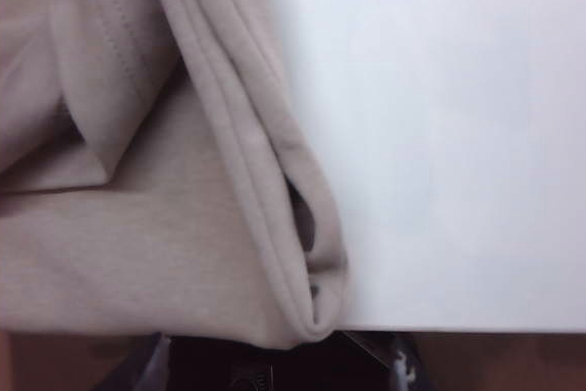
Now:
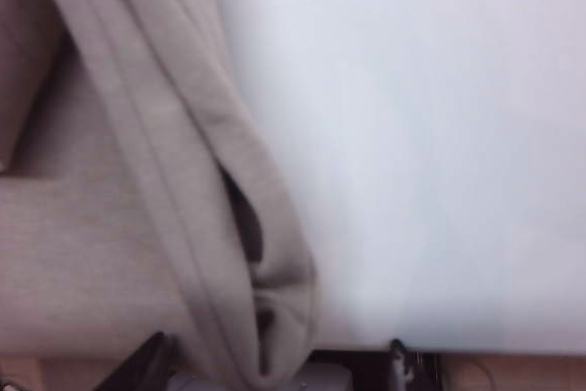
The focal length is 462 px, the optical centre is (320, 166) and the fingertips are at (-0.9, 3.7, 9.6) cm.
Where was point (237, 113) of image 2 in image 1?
[304, 143]
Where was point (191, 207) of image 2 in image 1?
[271, 205]
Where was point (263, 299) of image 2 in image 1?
[312, 278]
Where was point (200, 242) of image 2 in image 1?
[279, 227]
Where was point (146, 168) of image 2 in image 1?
[241, 177]
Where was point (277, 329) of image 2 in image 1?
[322, 298]
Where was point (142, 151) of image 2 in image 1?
[239, 165]
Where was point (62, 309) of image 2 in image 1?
[143, 293]
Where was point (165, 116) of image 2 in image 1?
[256, 144]
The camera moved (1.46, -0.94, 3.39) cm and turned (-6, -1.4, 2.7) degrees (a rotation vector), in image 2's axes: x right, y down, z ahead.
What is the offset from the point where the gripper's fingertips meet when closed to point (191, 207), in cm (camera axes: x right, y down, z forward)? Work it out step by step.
Match in image 1: (271, 205)
Lens distortion: small
Without the rotation = (271, 205) rotated by (6, 1.4, -2.7) degrees = (283, 158)
Parallax in x = 283 − 191 = 92 px
Pixels from centre = 283 − 320 = -37 px
Depth = (focal length × move right − pixels from centre × move ahead) / parallax = (462 × 1.46 − (-37) × 3.39) / 92 = (674.52 − (-125.43)) / 92 = 799.95 / 92 = 8.7 cm
Right of the camera = (x − centre x) × depth / focal length = (191 − 320) × 8.7 / 462 = -2.4 cm
Down from the camera = (y − centre y) × depth / focal length = (207 − 166) × 8.7 / 462 = 0.8 cm
Offset = (right, down, depth) − fingertips = (-2.4, 0.8, 8.7) − (-0.9, 3.7, 9.6) = (-1.5, -2.9, -0.9) cm
Between the fingers? no
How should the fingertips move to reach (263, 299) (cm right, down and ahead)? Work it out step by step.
Match in image 1: (312, 278)
Lens distortion: small
Without the rotation = (312, 278) rotated by (6, 1.4, -2.7) degrees = (327, 228)
Parallax in y = 228 − 299 = -71 px
Pixels from centre = 228 − 166 = 62 px
Depth = (focal length × move down − pixels from centre × move ahead) / parallax = (462 × (-0.94) − 62 × 3.39) / (-71) = (-434.28 − 210.18) / (-71) = -644.46 / (-71) = 9.1 cm
Right of the camera = (x − centre x) × depth / focal length = (263 − 320) × 9.1 / 462 = -1.1 cm
Down from the camera = (y − centre y) × depth / focal length = (299 − 166) × 9.1 / 462 = 2.6 cm
Offset = (right, down, depth) − fingertips = (-1.1, 2.6, 9.1) − (-0.9, 3.7, 9.6) = (-0.2, -1.1, -0.5) cm
Between the fingers? maybe
